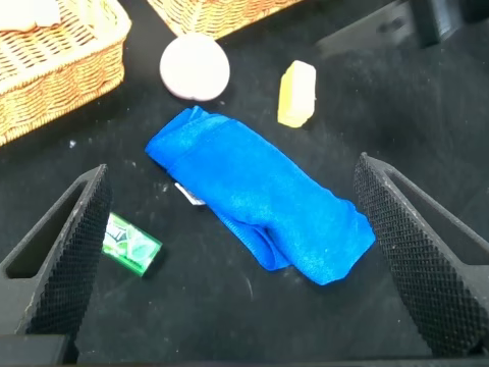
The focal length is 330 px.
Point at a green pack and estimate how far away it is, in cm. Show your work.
Position in the image: (129, 245)
Edge pixels: (117, 260), (137, 228)
Apparent span = sqrt((137 - 117)^2 + (260 - 228)^2) = 38 px
Physical span: about 2.9 cm
Distance = focal length * physical span / apparent span = 330 * 2.9 / 38 = 25.2 cm
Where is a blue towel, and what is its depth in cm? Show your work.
Position in the image: (300, 227)
Edge pixels: (163, 129), (351, 267)
Apparent span = sqrt((351 - 163)^2 + (267 - 129)^2) = 233 px
Physical span: about 19.8 cm
Distance = focal length * physical span / apparent span = 330 * 19.8 / 233 = 28.0 cm
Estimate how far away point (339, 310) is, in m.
0.298
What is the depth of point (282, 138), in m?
0.359
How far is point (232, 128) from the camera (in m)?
0.299
